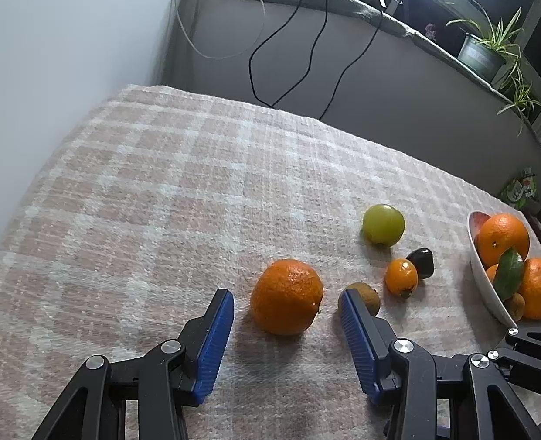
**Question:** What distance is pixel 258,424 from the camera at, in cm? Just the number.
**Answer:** 9.8

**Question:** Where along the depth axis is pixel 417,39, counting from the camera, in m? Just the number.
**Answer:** 0.434

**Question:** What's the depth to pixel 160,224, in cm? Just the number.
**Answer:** 15.9

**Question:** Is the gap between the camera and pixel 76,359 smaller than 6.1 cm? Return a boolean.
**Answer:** false

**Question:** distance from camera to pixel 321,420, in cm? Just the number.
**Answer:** 10.5

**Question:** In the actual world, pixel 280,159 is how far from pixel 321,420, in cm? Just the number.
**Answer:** 20.8

